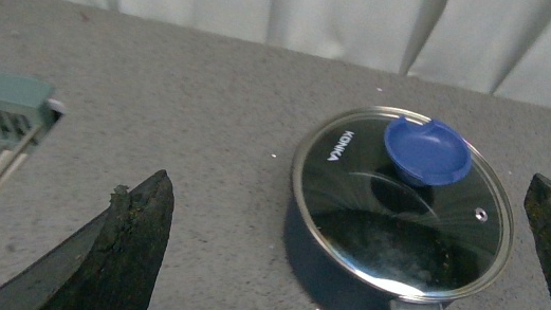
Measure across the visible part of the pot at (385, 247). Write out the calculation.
Real size ≈ 15.3 cm
Edges: (292, 178), (498, 275)
Apparent size = sqrt((498 - 292)^2 + (275 - 178)^2) = 228 px
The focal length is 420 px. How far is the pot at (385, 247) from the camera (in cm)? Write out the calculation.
Distance = focal length * real size / apparent size = 420 * 15.3 / 228 = 28.2 cm
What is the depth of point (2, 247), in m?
0.33
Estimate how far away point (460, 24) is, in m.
0.51
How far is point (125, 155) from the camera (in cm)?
40.6
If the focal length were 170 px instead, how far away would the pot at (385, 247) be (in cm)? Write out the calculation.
Distance = focal length * real size / apparent size = 170 * 15.3 / 228 = 11.4 cm
